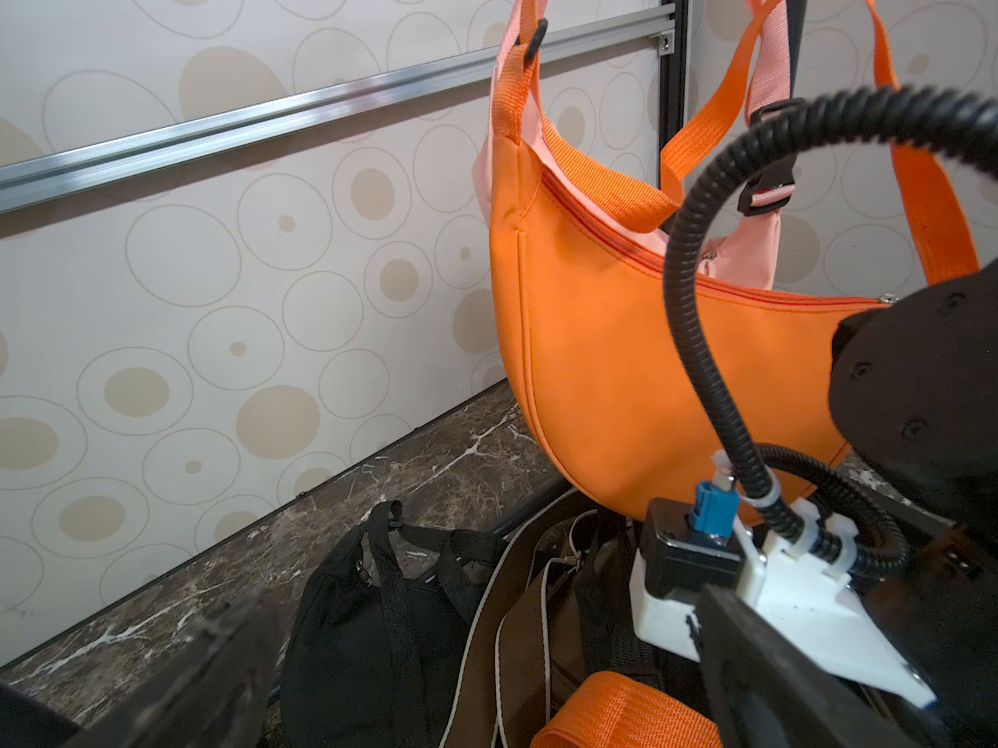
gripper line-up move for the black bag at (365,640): left 11 centimetres and down 28 centimetres
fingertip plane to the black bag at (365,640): 17 centimetres
